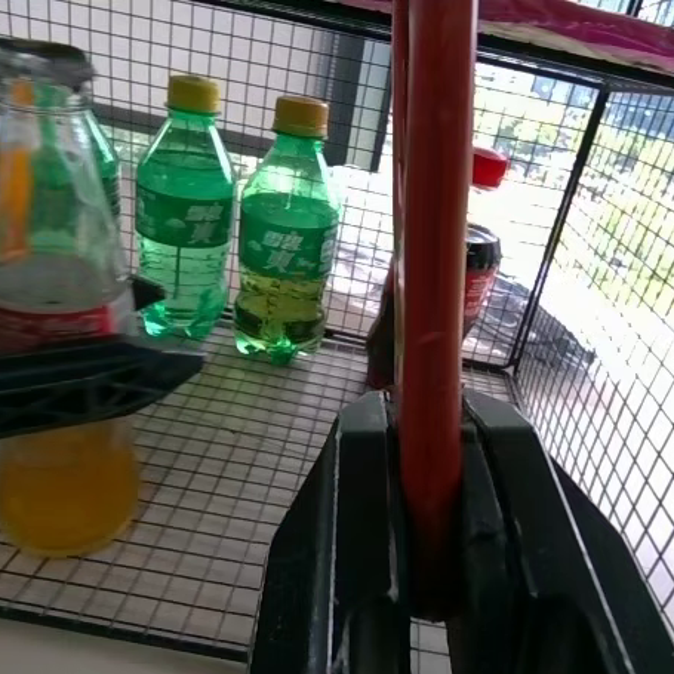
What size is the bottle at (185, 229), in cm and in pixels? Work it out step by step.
Actual span ~ 15.3 cm
Opposite edges: (185, 76), (185, 334)
Span in the image = 334 - 76 = 258 px
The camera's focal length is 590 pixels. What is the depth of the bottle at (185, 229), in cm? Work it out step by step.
Distance = focal length * actual span / span in the image = 590 * 15.3 / 258 = 35.0 cm
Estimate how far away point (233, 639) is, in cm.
21.1
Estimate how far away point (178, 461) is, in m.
0.292
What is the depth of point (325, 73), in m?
0.694
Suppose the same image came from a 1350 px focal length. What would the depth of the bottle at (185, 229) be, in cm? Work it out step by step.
Distance = focal length * actual span / span in the image = 1350 * 15.3 / 258 = 80.1 cm
